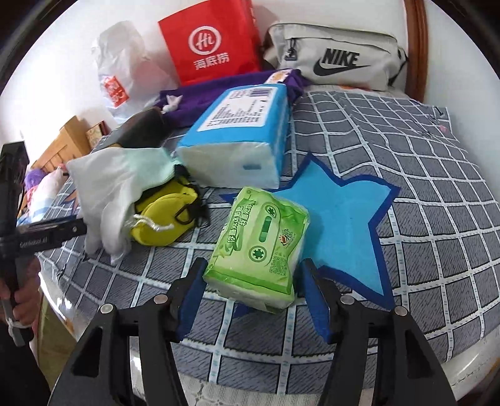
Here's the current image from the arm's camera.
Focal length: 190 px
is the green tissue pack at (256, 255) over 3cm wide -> yes
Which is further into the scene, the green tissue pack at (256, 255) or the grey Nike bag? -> the grey Nike bag
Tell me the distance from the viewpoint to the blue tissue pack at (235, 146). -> 14.7cm
